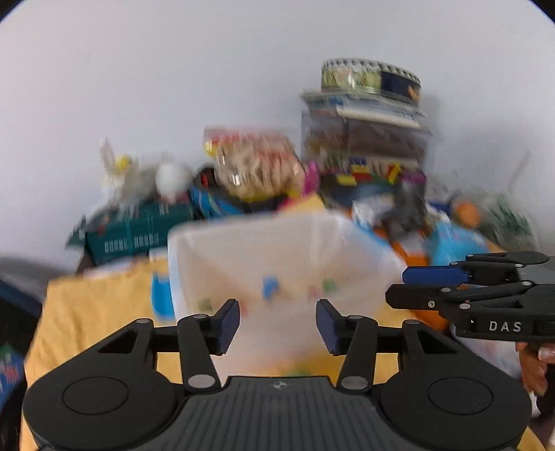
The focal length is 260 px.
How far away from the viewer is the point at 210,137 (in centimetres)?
63.2

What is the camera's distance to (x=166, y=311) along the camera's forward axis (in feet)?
0.788

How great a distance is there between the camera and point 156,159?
0.534m

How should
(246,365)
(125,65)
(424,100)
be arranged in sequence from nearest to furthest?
1. (246,365)
2. (125,65)
3. (424,100)

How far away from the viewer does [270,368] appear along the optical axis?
29.8cm

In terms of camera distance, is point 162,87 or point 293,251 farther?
point 162,87

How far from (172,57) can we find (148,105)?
140 millimetres

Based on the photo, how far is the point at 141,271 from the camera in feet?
1.314

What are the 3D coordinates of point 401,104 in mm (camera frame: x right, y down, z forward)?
(266, -306, 447)

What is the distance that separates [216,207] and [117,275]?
0.258 meters

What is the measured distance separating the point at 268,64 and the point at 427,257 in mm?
622

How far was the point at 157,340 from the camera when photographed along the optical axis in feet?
0.288

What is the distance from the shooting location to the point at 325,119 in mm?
552

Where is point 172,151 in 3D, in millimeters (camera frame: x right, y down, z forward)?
(-278, -254, 615)

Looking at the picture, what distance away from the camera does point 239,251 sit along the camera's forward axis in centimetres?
36.9

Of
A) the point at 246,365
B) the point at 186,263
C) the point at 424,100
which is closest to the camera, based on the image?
the point at 246,365

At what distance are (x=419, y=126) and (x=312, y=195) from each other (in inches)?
11.68

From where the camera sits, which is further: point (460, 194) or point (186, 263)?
point (460, 194)

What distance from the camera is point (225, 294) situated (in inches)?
15.42

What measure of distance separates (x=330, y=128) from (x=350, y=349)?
1.843ft

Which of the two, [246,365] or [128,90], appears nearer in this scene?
[246,365]

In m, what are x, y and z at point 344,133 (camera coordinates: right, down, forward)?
(0.145, -0.244, 0.506)

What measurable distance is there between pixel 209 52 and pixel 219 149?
27.5 centimetres
